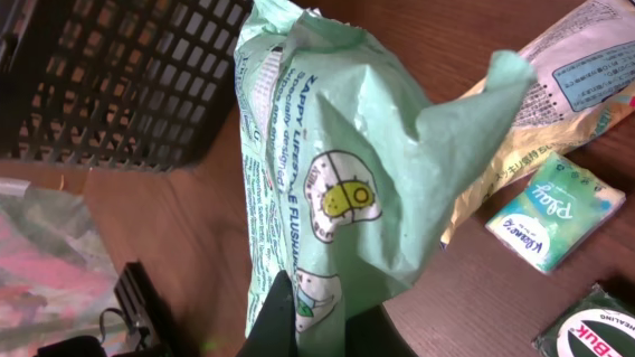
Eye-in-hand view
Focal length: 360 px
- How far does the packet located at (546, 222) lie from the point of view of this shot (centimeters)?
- The depth is 24.9 centimeters.
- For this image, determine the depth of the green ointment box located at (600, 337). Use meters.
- Maybe 0.226 meters.
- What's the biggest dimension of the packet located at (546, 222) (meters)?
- I'd put the packet located at (546, 222) at 0.072 meters.
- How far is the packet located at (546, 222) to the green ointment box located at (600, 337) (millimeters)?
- It's about 75 millimeters.
